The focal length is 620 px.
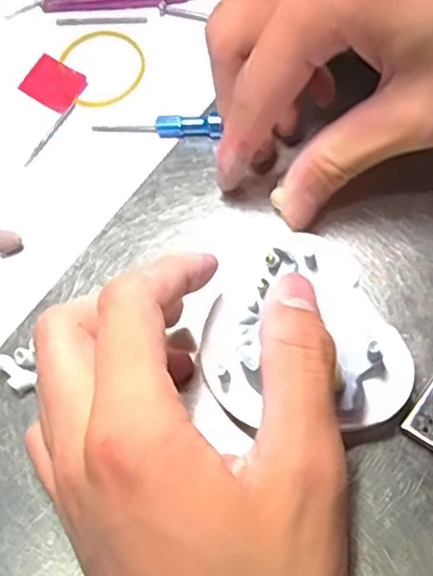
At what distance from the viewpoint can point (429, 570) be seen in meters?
0.199

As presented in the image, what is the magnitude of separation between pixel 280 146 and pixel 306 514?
0.175m

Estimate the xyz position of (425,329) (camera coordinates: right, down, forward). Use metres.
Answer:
(0.081, 0.016, 0.234)

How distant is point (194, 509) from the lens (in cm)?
14.9

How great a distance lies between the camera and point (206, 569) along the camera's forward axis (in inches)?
5.69

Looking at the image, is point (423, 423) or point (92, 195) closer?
point (423, 423)

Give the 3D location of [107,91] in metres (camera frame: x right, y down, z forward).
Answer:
(-0.049, -0.087, 0.305)

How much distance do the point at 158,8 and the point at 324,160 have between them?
0.460 ft

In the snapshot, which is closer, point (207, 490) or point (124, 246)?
point (207, 490)

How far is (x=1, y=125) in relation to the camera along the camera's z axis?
0.998ft

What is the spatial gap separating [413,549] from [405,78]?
15.8 centimetres

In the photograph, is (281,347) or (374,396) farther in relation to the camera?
(374,396)

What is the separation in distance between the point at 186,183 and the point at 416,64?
0.111m

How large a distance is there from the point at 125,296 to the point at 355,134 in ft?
0.332

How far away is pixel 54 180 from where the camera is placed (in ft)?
0.943

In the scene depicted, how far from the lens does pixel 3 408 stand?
242mm

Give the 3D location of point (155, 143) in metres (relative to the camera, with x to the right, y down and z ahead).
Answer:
(-0.026, -0.062, 0.289)

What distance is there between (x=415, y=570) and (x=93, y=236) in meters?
0.185

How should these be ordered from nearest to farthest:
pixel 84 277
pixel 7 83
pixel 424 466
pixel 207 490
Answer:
pixel 207 490
pixel 424 466
pixel 84 277
pixel 7 83

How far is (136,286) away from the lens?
0.605ft

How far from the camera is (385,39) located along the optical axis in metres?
0.194

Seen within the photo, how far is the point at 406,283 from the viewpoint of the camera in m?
0.242

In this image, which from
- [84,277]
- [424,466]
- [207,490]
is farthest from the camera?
[84,277]
